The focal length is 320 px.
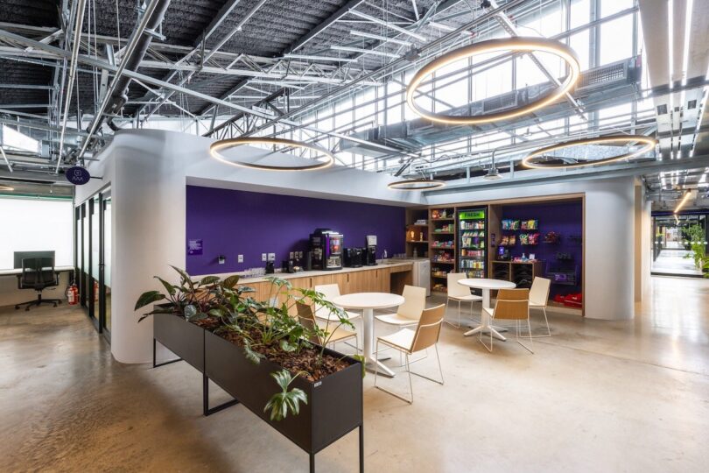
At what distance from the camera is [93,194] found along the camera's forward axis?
18.6ft

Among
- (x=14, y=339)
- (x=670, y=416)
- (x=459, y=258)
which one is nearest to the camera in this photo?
(x=670, y=416)

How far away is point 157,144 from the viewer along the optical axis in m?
4.40

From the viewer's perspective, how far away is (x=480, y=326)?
5383 millimetres

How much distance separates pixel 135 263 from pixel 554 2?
22.7 feet

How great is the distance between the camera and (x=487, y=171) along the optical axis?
784 centimetres

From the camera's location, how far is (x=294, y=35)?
13.0 feet

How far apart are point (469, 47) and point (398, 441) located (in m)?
2.93

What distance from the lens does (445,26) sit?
4.30 meters

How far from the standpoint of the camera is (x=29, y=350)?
477 centimetres

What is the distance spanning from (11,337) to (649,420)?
8718mm

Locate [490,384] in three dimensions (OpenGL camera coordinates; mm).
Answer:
(1535, -1663, -3633)

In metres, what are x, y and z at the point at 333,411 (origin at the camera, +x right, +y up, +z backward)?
(-0.13, -1.11, -2.04)

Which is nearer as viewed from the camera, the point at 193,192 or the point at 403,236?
the point at 193,192

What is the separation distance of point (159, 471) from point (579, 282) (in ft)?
26.7

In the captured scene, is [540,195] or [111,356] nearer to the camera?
[111,356]

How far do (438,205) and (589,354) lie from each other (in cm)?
511

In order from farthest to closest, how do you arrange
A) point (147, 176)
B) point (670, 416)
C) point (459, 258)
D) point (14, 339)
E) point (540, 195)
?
point (459, 258) → point (540, 195) → point (14, 339) → point (147, 176) → point (670, 416)

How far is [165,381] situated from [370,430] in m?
2.55

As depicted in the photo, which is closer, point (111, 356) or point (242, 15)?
point (242, 15)

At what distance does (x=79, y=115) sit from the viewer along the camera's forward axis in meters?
4.96

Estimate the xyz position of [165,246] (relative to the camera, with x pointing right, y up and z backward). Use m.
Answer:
(-2.59, -0.14, -4.42)

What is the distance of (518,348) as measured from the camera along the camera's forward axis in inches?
189
